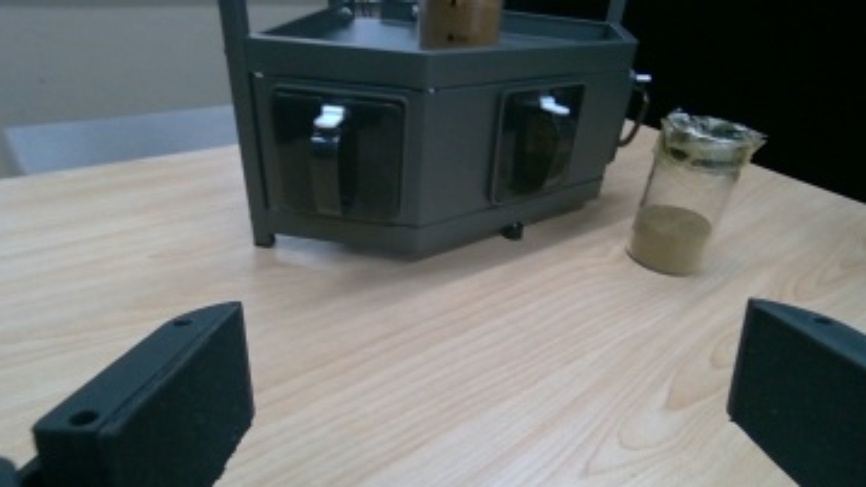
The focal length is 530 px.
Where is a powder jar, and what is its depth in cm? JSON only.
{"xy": [693, 189], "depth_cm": 46.5}
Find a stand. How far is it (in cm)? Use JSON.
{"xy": [440, 133], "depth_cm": 41.6}
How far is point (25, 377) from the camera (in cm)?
32.4
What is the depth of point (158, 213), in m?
0.523
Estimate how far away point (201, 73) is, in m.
1.484
